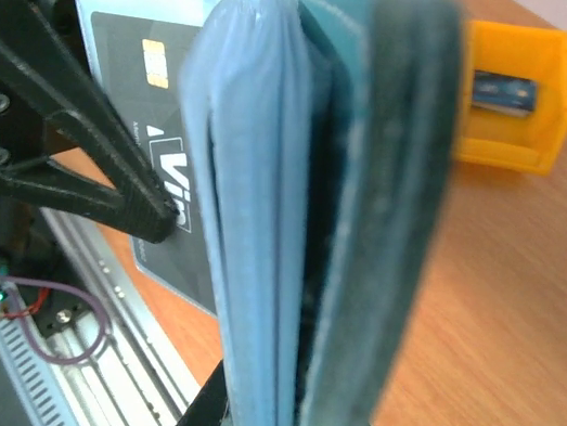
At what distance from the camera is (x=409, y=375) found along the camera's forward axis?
0.452 m

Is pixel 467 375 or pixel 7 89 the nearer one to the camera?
pixel 7 89

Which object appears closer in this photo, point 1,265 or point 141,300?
point 1,265

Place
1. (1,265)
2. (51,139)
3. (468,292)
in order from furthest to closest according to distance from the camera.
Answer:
(468,292)
(1,265)
(51,139)

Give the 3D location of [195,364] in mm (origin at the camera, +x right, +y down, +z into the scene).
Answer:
(-99, 171, 470)

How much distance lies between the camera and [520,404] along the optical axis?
43.3 cm

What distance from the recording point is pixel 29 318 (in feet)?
1.630

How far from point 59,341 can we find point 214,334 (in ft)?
0.608

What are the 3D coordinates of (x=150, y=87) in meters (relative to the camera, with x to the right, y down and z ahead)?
(-0.035, -0.033, 0.110)

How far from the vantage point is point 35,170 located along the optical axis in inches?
5.66

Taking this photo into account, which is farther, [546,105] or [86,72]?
[546,105]

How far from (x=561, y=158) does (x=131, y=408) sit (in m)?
0.598

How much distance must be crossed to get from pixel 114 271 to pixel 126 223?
431 mm

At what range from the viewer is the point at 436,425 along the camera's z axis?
0.430m

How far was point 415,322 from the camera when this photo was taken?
47.5 cm

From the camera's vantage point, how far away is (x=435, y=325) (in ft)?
1.550

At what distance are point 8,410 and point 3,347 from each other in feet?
0.238

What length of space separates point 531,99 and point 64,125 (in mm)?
600

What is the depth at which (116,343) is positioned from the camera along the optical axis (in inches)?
19.11

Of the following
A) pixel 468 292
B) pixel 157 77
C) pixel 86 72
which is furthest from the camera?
pixel 468 292

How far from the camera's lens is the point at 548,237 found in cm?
50.6

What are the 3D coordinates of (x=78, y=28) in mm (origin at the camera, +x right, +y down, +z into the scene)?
(-62, -56, 128)

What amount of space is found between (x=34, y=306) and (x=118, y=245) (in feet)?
0.395
